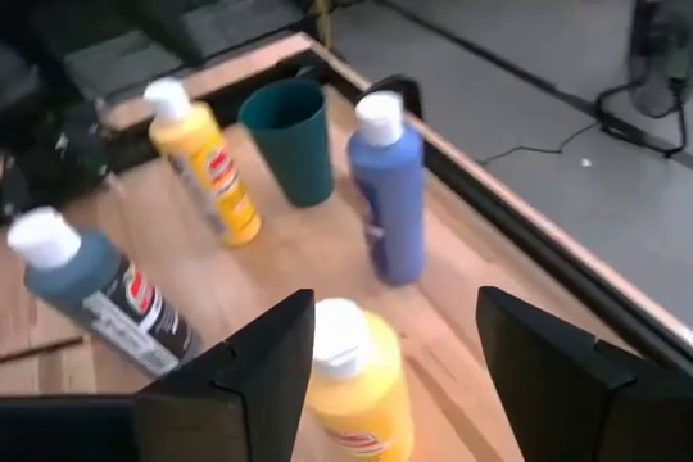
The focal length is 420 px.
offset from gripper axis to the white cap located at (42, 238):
left: 18.4cm and down: 2.6cm
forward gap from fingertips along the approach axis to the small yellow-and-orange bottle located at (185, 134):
22.9cm
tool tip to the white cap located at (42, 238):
21.7cm
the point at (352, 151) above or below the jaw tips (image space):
above
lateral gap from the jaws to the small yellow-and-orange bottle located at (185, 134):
left: 14.9cm
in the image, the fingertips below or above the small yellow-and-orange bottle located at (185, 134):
below
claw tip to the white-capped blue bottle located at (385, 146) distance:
16.7cm
